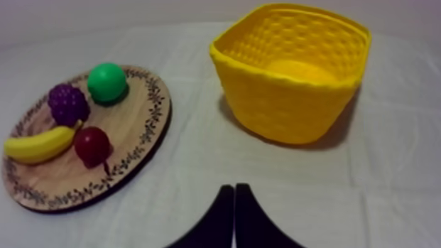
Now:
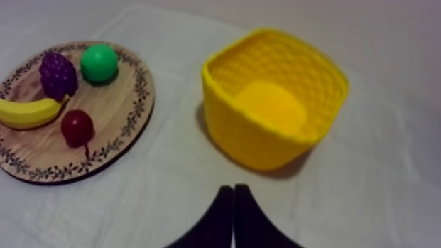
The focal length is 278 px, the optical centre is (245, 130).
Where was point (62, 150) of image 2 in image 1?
[80, 173]
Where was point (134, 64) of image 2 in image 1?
[144, 76]
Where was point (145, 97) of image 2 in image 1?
[160, 102]
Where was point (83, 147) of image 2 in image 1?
[102, 165]
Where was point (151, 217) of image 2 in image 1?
[188, 222]
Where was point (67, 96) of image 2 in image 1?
[79, 121]
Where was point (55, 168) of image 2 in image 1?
[75, 191]
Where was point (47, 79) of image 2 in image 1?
[56, 108]
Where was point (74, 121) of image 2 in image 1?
[87, 138]
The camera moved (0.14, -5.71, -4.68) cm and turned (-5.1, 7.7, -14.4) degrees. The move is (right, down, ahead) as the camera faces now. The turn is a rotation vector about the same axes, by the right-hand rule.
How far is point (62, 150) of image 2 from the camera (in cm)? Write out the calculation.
Same point in image 1: (80, 173)
Lens distortion: too large to triangulate
Depth ~ 32.2 cm
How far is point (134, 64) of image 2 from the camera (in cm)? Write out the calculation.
Same point in image 1: (144, 76)
Lens distortion: too large to triangulate
Depth ~ 44.4 cm
